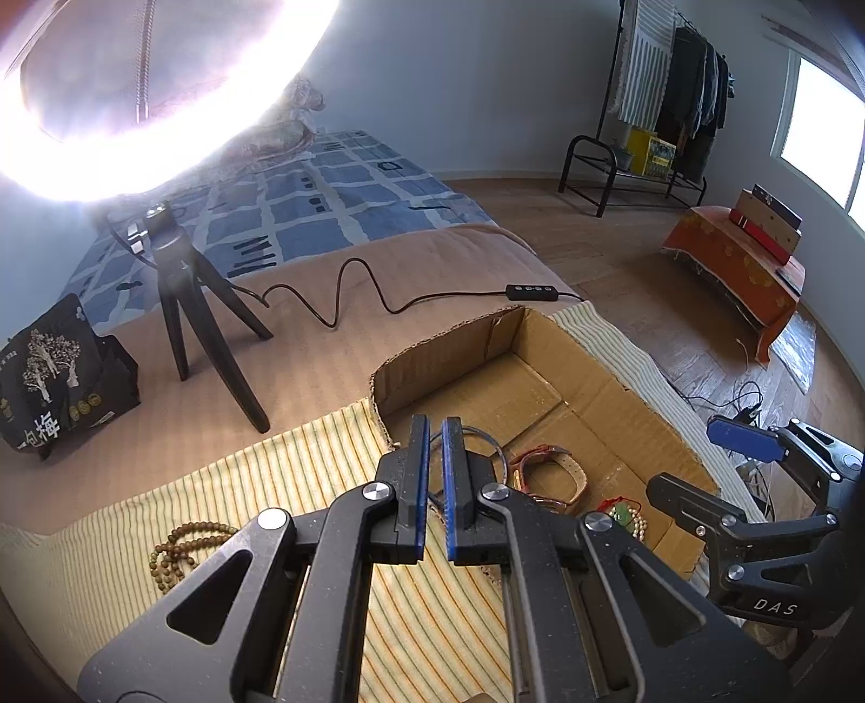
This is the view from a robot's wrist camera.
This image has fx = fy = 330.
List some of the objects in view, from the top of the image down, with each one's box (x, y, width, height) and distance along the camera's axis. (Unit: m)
1. yellow box: [627, 127, 49, 52], 1.470 m
2. black tripod: [144, 204, 129, 230], 0.190 m
3. black inline cable controller: [505, 284, 55, 18], 0.406 m
4. cardboard box: [371, 307, 346, 271], 0.314 m
5. brown leather bracelet: [509, 444, 78, 69], 0.240 m

